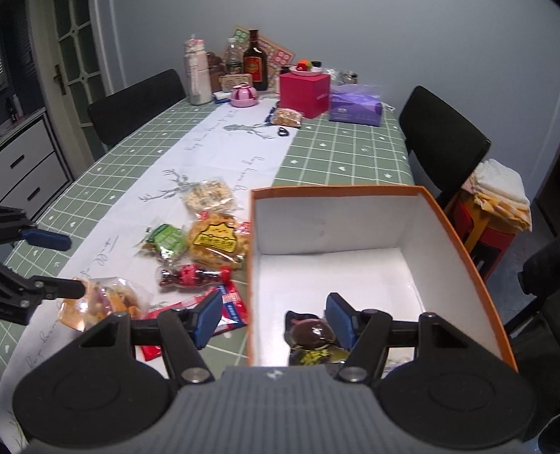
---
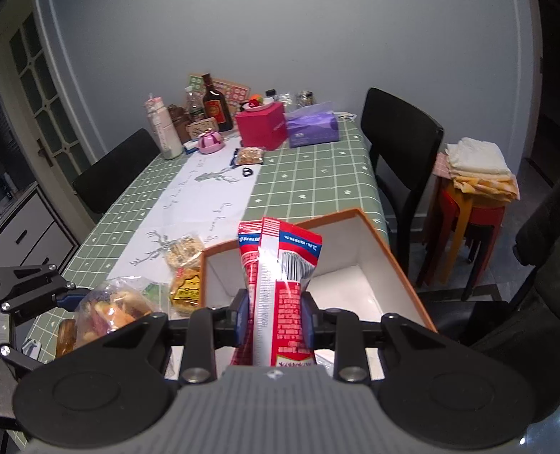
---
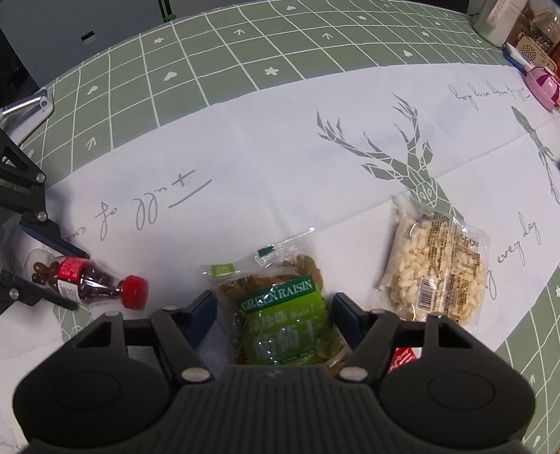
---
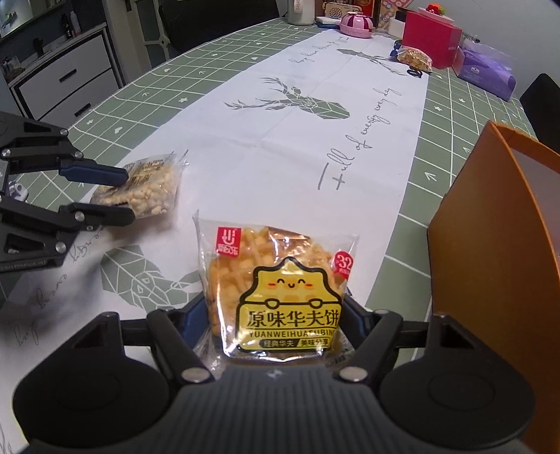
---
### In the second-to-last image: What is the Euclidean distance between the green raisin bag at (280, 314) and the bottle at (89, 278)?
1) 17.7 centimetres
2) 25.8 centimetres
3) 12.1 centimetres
3) 12.1 centimetres

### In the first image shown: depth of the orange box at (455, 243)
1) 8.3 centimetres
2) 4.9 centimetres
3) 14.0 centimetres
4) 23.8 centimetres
4) 23.8 centimetres

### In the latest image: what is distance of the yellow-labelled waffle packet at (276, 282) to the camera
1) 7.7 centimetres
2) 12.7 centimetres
2) 12.7 centimetres

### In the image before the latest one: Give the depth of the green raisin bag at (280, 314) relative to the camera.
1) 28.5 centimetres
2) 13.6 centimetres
2) 13.6 centimetres

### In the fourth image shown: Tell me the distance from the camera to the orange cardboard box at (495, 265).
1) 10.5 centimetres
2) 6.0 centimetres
1) 10.5 centimetres

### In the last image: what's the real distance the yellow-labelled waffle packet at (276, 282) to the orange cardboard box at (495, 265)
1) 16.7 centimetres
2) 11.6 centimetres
2) 11.6 centimetres

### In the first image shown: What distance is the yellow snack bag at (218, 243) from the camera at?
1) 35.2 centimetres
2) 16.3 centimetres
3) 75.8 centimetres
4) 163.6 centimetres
1) 35.2 centimetres

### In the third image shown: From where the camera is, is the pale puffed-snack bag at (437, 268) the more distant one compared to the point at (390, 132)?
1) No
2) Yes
1) No

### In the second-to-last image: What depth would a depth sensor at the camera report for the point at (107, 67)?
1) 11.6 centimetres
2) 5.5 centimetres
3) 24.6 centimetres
3) 24.6 centimetres

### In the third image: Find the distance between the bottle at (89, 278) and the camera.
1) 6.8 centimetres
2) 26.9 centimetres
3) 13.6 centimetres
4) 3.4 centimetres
3) 13.6 centimetres

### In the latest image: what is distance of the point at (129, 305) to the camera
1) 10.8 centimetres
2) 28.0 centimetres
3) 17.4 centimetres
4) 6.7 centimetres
3) 17.4 centimetres

